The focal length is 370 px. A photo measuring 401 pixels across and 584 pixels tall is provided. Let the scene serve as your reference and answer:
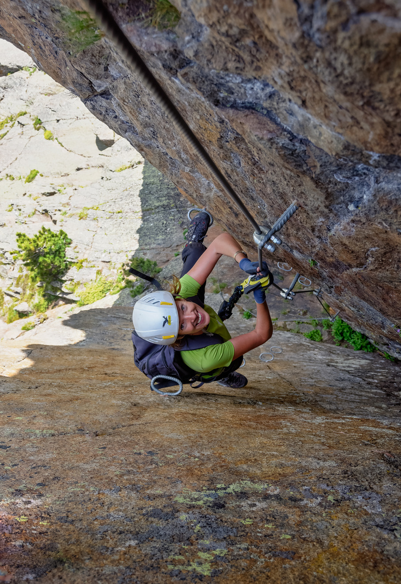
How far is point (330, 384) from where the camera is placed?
198 inches

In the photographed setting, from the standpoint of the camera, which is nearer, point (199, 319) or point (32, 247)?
point (199, 319)

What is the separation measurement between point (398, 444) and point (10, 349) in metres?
6.10

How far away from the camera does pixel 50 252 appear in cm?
1341

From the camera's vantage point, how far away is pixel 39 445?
9.53 feet

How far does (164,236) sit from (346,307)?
8.71m

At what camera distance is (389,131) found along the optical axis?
5.65 ft

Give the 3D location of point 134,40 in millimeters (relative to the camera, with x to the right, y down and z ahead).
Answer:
(-440, -1675, 2443)

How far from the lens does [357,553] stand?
1720 millimetres

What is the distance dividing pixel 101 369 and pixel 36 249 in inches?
374

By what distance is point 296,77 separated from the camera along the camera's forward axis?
5.84 feet

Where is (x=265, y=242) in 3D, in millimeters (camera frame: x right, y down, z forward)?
(544, -411, 3047)

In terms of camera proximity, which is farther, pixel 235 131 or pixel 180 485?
pixel 235 131

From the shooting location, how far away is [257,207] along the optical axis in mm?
4293

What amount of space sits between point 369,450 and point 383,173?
189 centimetres

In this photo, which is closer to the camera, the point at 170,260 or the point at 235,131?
the point at 235,131

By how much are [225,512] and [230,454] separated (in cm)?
64

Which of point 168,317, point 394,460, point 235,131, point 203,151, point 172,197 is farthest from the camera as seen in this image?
point 172,197

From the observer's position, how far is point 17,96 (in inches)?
774

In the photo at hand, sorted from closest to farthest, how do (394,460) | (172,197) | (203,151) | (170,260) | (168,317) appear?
(203,151), (394,460), (168,317), (170,260), (172,197)

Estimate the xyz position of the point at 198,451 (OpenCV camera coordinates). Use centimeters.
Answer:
(-1, 120, 276)

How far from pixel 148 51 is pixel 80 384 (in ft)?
12.2

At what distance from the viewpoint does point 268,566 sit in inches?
66.8
